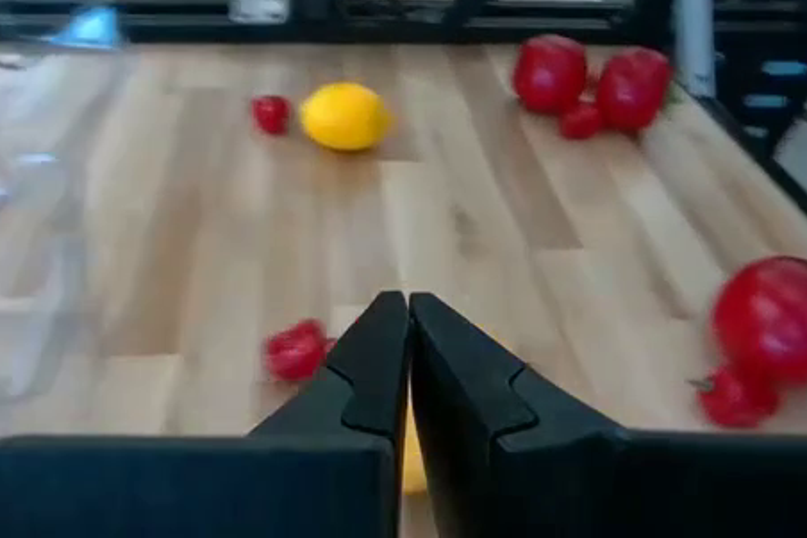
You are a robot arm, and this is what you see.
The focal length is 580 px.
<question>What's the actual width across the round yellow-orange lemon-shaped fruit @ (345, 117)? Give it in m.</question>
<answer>0.070 metres</answer>
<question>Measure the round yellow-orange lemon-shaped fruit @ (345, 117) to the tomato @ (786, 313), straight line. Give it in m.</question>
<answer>0.295 metres</answer>
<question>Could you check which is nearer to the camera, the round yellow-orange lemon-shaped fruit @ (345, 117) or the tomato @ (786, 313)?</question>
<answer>the tomato</answer>
